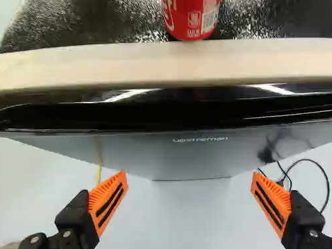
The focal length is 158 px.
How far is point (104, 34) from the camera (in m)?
0.182
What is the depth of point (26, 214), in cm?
85.2
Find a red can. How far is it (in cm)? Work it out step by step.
Location: (193, 6)
Edge pixels: (162, 8), (219, 8)
Apparent span = 219 - 162 = 57 px
True span ≈ 5.5 cm
Distance from the camera = focal length × true span / apparent span = 158 × 5.5 / 57 = 15.2 cm
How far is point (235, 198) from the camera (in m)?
0.891
